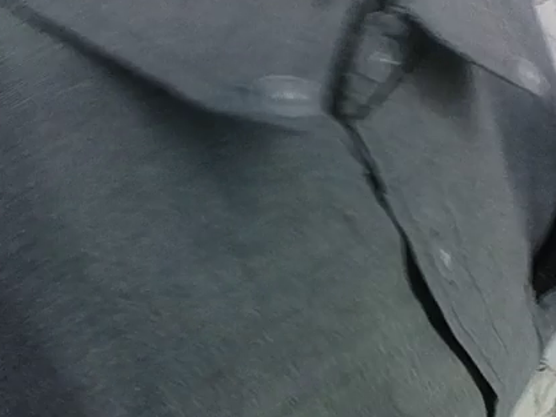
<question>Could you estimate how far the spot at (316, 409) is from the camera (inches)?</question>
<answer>4.8 in</answer>
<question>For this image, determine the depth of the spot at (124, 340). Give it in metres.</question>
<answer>0.099 m</answer>
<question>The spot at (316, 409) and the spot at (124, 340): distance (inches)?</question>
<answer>2.4 in</answer>
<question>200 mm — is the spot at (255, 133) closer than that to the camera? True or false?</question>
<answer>true</answer>
